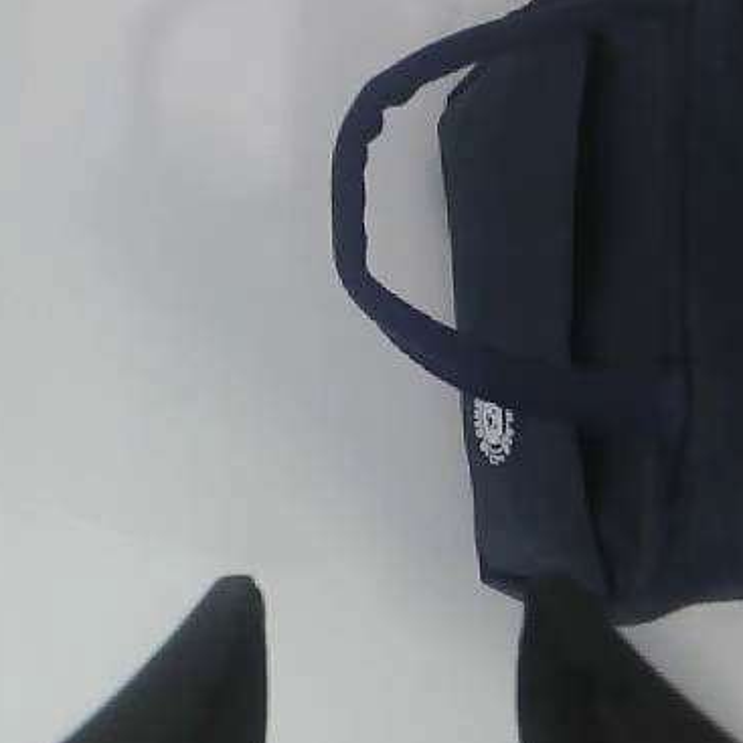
Centering the tool tip on the bag at (721, 223) calls for a sideways translation of 3.6 inches right.
The bag at (721, 223) appears at a camera distance of 10.7 inches.
